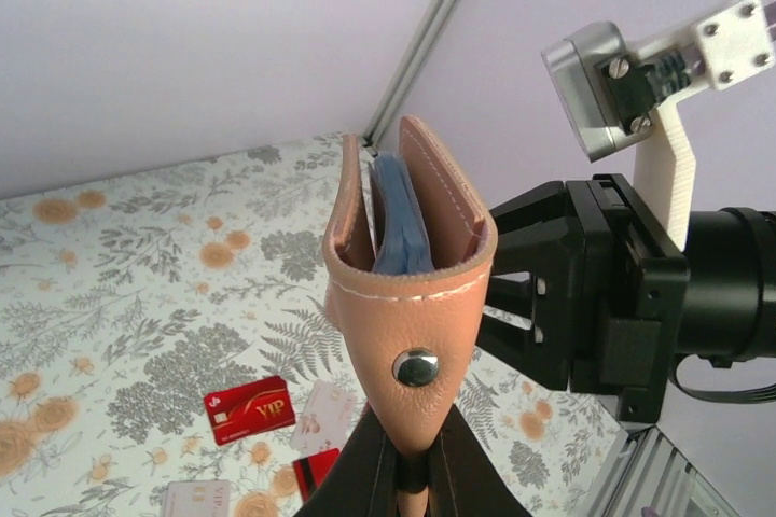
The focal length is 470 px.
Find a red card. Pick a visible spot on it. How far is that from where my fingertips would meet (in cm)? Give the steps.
Where the fingertips would meet: pixel (414, 425), depth ≈ 9.5 cm
Red card: pixel (249, 409), depth ≈ 49.3 cm
Forward = object depth - fingertip depth = 49.3 - 9.5 = 39.8 cm
Right of the fingertips ≈ -16.7 cm
Down from the fingertips ≈ 12.8 cm
Total distance = sqrt(forward^2 + right^2 + down^2) = sqrt(39.8^2 + (-16.7)^2 + 12.8^2) = 45.0 cm
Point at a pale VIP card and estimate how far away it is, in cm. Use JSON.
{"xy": [207, 495], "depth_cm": 43.0}
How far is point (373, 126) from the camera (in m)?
0.922
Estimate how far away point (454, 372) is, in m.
0.070
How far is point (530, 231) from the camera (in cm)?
17.4
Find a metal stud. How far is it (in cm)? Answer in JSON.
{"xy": [417, 365], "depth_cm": 6.7}
